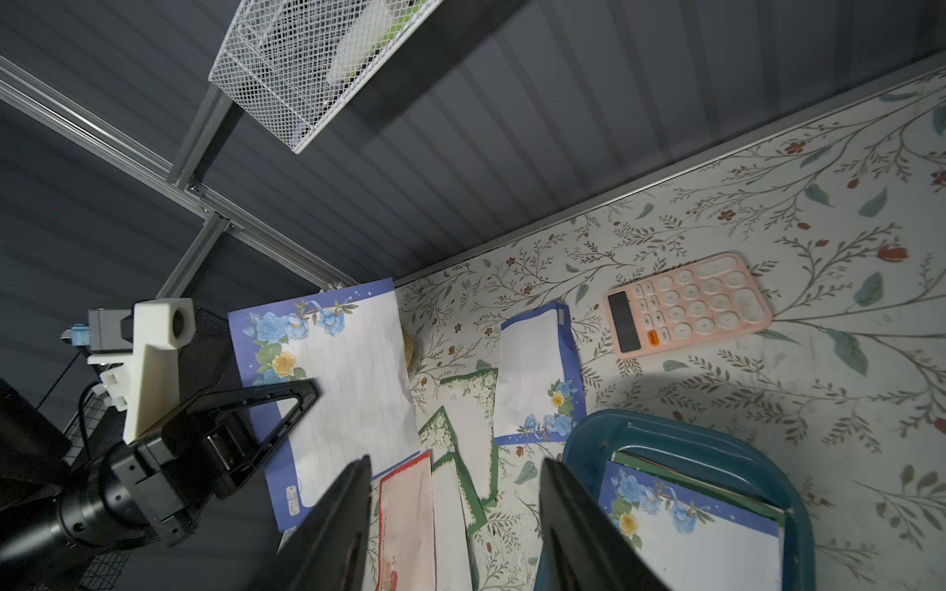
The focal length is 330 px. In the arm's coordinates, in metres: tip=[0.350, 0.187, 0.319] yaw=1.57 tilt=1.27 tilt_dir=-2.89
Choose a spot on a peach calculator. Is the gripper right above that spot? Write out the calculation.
Peach calculator: at (701, 302)
Spot straight below the gripper: (696, 561)
Error right in the picture ≈ 0.091 m
Error up in the picture ≈ 0.197 m
Picture right, in the arm's axes = (cos(yaw), sin(yaw)) = (cos(1.57), sin(1.57)) = (0.001, 1.000)
Picture up, in the arm's axes = (-sin(yaw), cos(yaw)) = (-1.000, 0.001)
Move = error right × picture right + error up × picture up = 0.091 × (0.001, 1.000) + 0.197 × (-1.000, 0.001) = (-0.197, 0.091) m
Target = tip + move = (0.350, 0.187) + (-0.197, 0.091) = (0.153, 0.278) m
Distance to move = √((-0.197)² + 0.091²) = 0.217 m
Lined up (within 0.02 m)? 0.217 ≥ 0.02, so no
